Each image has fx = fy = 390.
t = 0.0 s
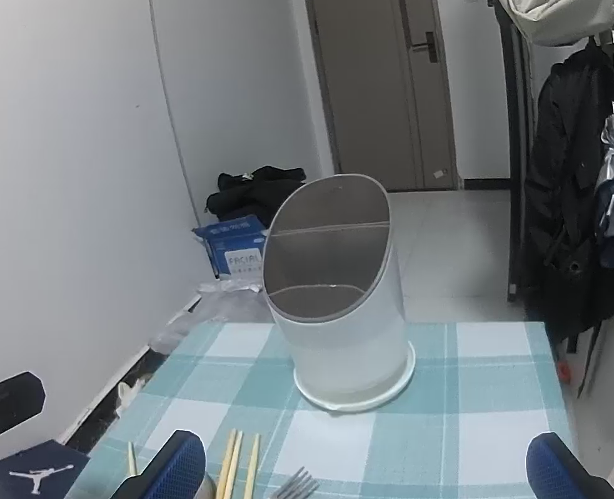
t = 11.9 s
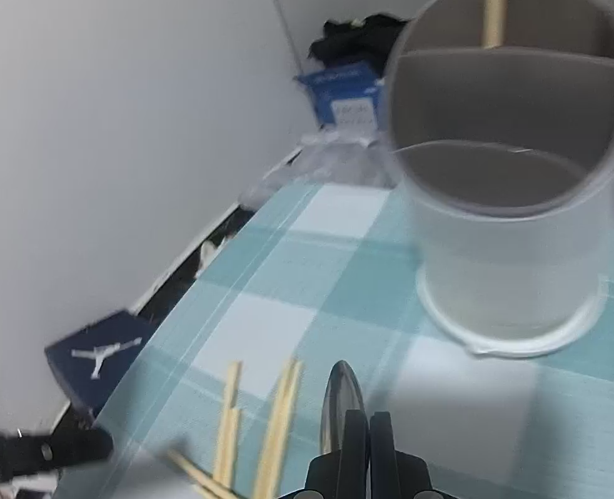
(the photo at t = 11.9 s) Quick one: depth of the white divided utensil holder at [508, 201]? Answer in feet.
Looks like 0.4 ft.

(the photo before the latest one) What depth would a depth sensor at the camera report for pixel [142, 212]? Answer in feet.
Maybe 4.0 ft.

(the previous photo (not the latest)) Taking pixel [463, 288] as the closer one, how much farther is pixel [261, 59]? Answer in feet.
That's about 2.3 ft.

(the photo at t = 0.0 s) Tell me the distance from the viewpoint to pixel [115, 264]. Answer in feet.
Roughly 3.6 ft.

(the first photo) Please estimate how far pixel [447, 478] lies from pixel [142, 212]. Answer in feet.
Roughly 4.0 ft.

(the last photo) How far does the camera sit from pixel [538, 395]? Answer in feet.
Looks like 0.5 ft.

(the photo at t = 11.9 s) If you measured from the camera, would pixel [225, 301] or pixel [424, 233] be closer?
Pixel [424, 233] is nearer the lens.

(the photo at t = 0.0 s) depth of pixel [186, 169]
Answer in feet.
Estimated at 4.7 ft.

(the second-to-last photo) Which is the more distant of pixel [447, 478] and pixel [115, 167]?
The more distant is pixel [115, 167].

